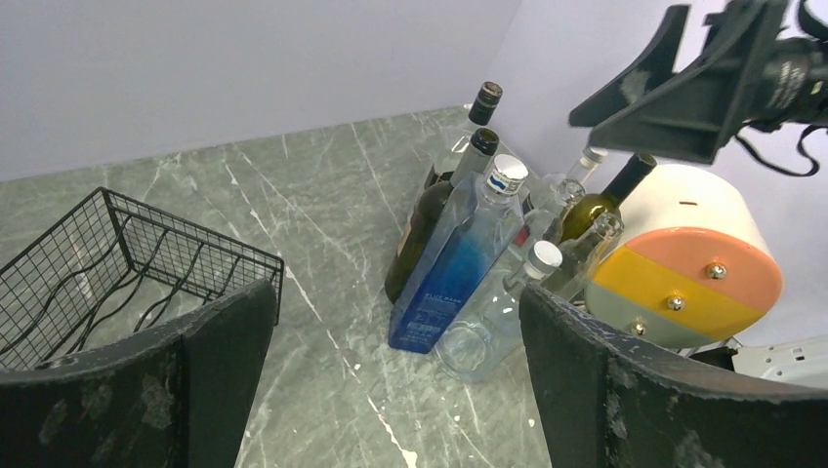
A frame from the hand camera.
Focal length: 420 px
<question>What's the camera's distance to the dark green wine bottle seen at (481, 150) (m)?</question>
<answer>Maybe 0.425 m.</answer>
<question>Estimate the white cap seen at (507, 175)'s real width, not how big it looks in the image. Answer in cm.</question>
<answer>That'd be about 3.1 cm.</answer>
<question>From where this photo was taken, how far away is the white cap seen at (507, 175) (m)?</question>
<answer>Depth: 0.359 m.</answer>
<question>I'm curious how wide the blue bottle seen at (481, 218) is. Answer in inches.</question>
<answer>I'd say 2.7 in.</answer>
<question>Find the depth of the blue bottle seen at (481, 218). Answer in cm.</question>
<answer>About 40.0 cm.</answer>
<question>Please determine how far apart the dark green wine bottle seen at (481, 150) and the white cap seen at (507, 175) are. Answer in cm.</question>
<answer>About 7.5 cm.</answer>
